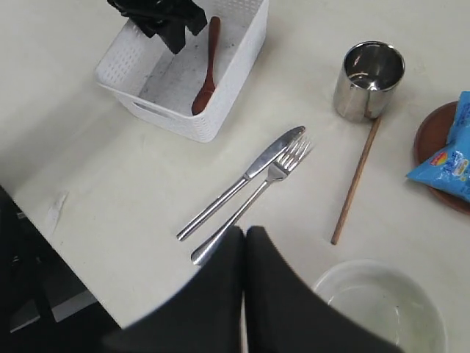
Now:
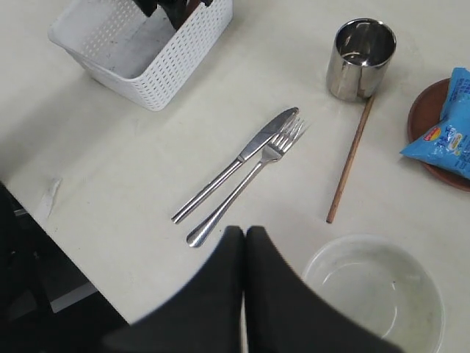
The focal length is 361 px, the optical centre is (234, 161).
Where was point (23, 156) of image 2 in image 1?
[30, 167]
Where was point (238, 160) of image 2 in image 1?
[244, 178]
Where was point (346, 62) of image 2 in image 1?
[353, 84]
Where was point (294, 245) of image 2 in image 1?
[298, 265]
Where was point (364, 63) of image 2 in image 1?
[372, 84]
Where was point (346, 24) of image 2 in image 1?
[355, 46]
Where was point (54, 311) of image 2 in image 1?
[56, 320]
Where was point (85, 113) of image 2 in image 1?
[92, 126]
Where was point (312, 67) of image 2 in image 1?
[319, 85]
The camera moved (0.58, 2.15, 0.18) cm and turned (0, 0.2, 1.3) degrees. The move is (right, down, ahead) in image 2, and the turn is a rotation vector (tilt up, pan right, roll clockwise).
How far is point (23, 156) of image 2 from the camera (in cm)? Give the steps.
Match in image 1: (30, 167)
Lens distortion: small
Corrected for the turn = (30, 167) rotated by (0, -0.2, -1.3) degrees = (29, 172)
Shift in y = 172 - 156 = 16 px
Pixels from centre = 172 - 161 = 11 px
Depth = (focal length * move down - pixels from centre * move ahead) / shift = (361 * 2.15 - 11 * 0.18) / 16 = (776.15 - 1.98) / 16 = 774.17 / 16 = 48.4 cm
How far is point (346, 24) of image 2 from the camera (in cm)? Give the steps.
Match in image 1: (355, 46)
Lens distortion: small
Corrected for the turn = (355, 46) rotated by (0, -0.2, -1.3) degrees = (351, 43)
Shift in y = 43 - 24 = 19 px
Pixels from centre = 43 - 161 = -118 px
Depth = (focal length * move down - pixels from centre * move ahead) / shift = (361 * 2.15 - (-118) * 0.18) / 19 = (776.15 - (-21.24)) / 19 = 797.39 / 19 = 42.0 cm
